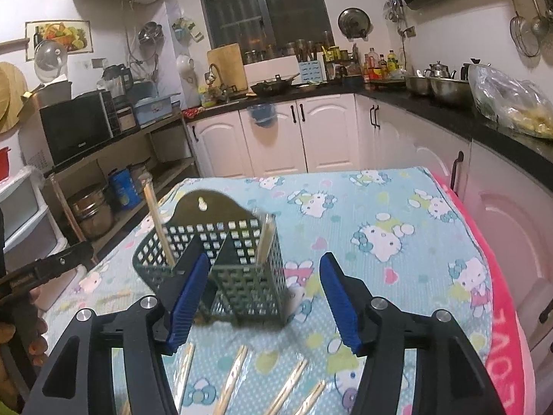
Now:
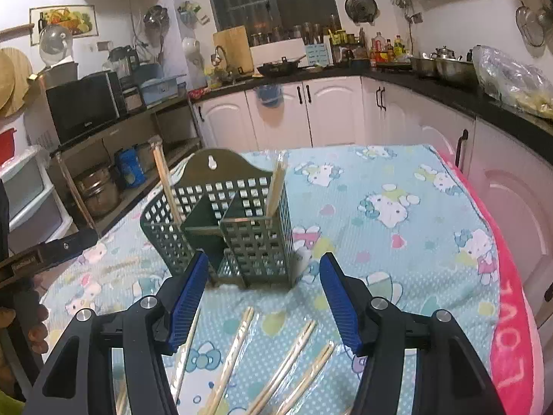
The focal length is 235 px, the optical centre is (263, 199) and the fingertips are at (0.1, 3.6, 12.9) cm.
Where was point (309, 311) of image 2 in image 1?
[301, 349]
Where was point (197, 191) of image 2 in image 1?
[188, 230]
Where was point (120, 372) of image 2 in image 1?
[122, 397]
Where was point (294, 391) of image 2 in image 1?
out of view
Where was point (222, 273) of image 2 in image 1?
[215, 312]
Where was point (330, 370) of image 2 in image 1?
[321, 406]
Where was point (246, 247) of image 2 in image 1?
[238, 291]
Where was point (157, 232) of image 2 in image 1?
[150, 272]
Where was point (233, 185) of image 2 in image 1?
[224, 226]
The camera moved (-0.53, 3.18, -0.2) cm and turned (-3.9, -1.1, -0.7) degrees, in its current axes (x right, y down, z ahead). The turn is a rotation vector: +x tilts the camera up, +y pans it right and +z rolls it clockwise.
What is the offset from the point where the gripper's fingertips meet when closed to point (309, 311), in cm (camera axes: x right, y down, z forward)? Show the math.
Match in image 1: (301, 349)
Lens distortion: too large to triangulate
Estimated depth ≈ 23.6 cm
Right of the camera ≈ 5.0 cm
Down from the camera ≈ 12.4 cm
Offset = (right, down, depth) − fingertips = (5.0, 12.4, 23.6) − (0.1, 3.6, 12.9) = (4.9, 8.8, 10.7) cm
Between the fingers? no
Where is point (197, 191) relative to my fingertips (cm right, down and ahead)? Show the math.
Match in image 1: (188, 230)
Lens distortion: too large to triangulate
Estimated depth ≈ 31.1 cm
Right of the camera ≈ -9.1 cm
Down from the camera ≈ -1.2 cm
Offset = (right, down, depth) − fingertips = (-9.1, -1.2, 31.1) − (0.1, 3.6, 12.9) = (-9.2, -4.8, 18.2) cm
Between the fingers? no
